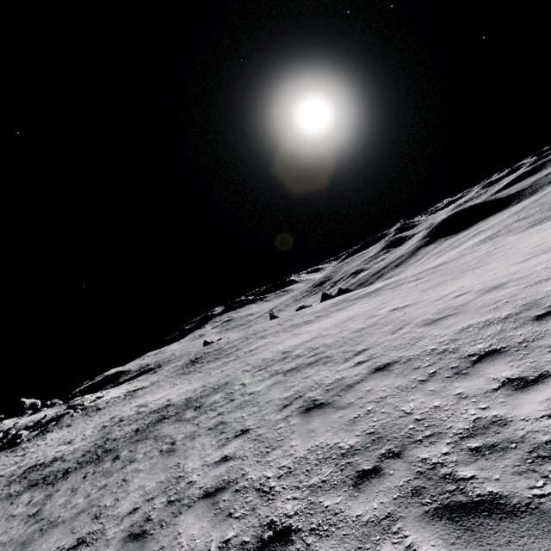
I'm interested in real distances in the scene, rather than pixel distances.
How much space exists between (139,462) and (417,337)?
9969mm

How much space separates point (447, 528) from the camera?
2.40 metres

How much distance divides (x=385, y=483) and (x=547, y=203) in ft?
354

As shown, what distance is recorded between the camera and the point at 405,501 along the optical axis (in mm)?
2875

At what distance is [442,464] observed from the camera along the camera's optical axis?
3.05m

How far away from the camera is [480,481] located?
8.59 feet

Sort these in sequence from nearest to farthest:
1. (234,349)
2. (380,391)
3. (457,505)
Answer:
(457,505) → (380,391) → (234,349)

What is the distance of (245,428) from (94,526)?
403 cm

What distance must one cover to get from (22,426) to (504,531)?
53.3m

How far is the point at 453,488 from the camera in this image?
2.71 metres

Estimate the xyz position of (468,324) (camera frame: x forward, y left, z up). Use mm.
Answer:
(6062, -4253, -1070)

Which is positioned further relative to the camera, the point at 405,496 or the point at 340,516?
the point at 340,516

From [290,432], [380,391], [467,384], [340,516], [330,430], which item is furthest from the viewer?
[290,432]

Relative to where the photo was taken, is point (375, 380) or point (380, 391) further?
point (375, 380)

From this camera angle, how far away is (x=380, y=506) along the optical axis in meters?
2.98

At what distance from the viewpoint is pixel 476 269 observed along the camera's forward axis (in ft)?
38.3

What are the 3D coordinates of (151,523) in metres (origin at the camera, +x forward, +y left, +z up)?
(5.23, 2.35, -4.72)

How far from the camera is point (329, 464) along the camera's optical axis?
13.5 ft

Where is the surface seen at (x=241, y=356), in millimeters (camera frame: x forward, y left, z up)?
(22734, 2806, -6714)

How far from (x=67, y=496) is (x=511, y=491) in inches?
539

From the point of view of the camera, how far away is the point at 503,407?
334 centimetres

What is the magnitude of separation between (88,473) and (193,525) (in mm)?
10588

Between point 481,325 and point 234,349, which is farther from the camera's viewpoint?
point 234,349
